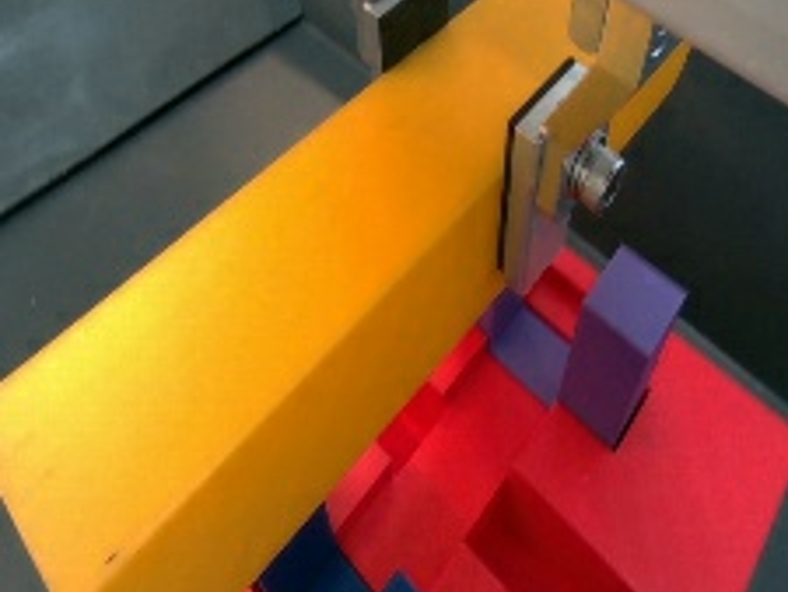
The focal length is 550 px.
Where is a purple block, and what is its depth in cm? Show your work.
Position in the image: (632, 313)
Opposite edges: (577, 329), (655, 361)
Span in the image = sqrt((655 - 577)^2 + (361 - 329)^2) = 84 px
Physical span: about 3.2 cm
Depth = focal length * physical span / span in the image = 550 * 3.2 / 84 = 21.0 cm
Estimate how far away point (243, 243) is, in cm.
10.3
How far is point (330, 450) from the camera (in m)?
0.109
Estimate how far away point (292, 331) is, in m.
0.094
